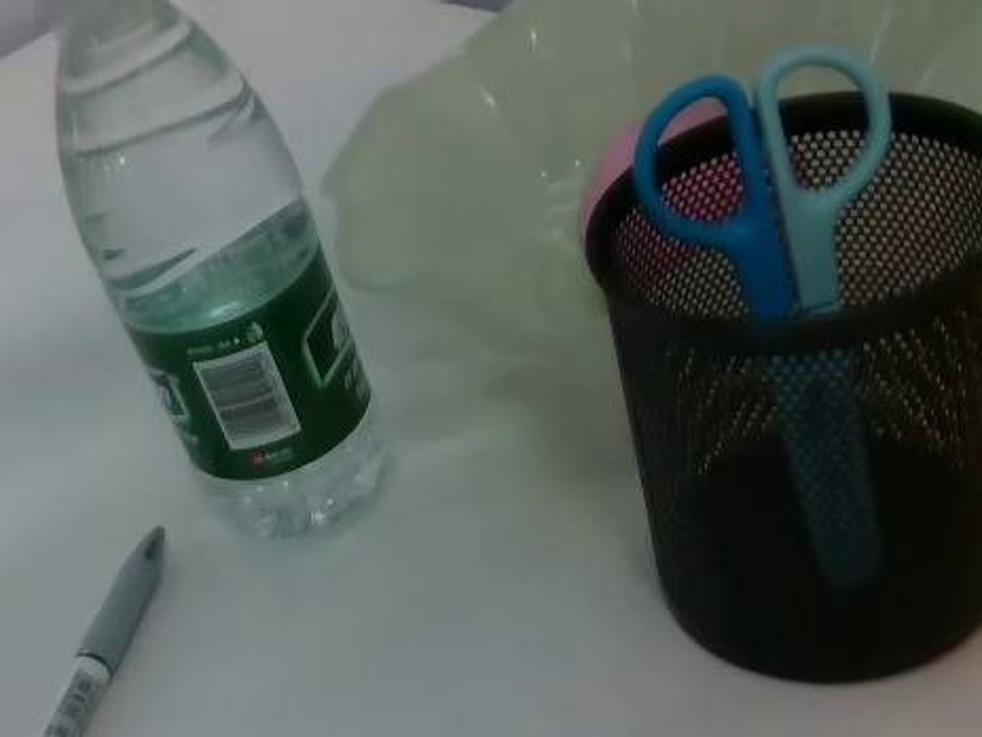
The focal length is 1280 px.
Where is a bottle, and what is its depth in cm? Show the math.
Pixel: (193, 221)
Endpoints: (109, 293), (313, 224)
Apparent size = √((313 − 109)² + (293 − 224)²) = 215 px
True size ≈ 5.6 cm
Depth = focal length × true size ÷ apparent size = 1280 × 5.6 ÷ 215 = 33.3 cm
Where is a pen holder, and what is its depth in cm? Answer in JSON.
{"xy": [739, 492], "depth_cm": 26.8}
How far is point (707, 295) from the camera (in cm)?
29.5
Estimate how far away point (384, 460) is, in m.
0.40
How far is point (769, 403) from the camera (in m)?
0.25
